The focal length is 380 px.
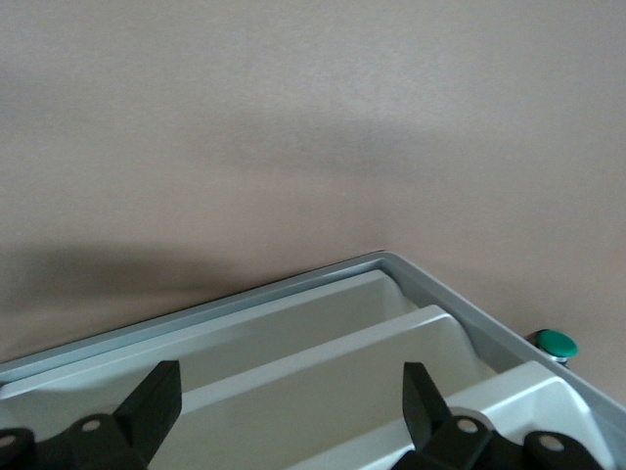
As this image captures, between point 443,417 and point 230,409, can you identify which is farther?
point 230,409

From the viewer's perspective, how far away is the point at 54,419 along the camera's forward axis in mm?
198

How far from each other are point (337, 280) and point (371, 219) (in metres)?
0.051

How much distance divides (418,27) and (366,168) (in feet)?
0.313

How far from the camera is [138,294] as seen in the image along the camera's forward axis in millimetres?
236

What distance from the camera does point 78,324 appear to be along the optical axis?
230 mm

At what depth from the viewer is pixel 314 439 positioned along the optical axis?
0.614 feet

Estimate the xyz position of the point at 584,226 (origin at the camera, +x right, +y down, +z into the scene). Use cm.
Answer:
(27.2, -1.3, 38.0)

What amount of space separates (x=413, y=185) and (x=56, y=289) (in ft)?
0.799

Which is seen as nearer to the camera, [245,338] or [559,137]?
[245,338]

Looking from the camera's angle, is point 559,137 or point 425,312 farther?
point 559,137

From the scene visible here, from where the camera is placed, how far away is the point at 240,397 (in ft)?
0.597

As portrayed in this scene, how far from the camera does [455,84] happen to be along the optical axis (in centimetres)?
26.8

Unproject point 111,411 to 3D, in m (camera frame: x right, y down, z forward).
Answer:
(-0.111, 0.093, 0.203)

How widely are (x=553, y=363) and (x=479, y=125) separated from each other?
7.18 inches

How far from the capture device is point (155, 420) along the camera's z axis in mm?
129

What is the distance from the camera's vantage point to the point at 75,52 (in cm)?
18.4
